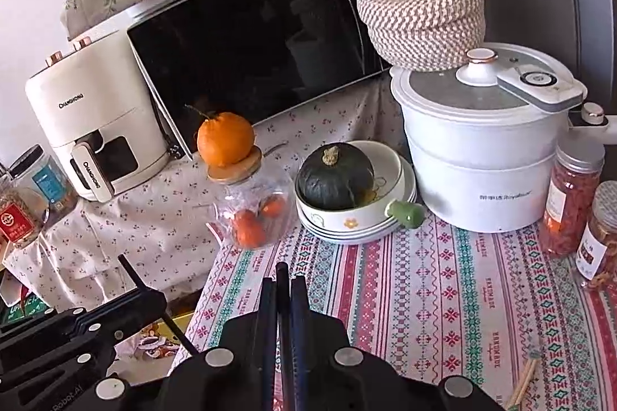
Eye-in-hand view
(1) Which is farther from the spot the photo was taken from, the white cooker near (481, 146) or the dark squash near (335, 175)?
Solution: the dark squash
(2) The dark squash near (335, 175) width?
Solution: 0.100 m
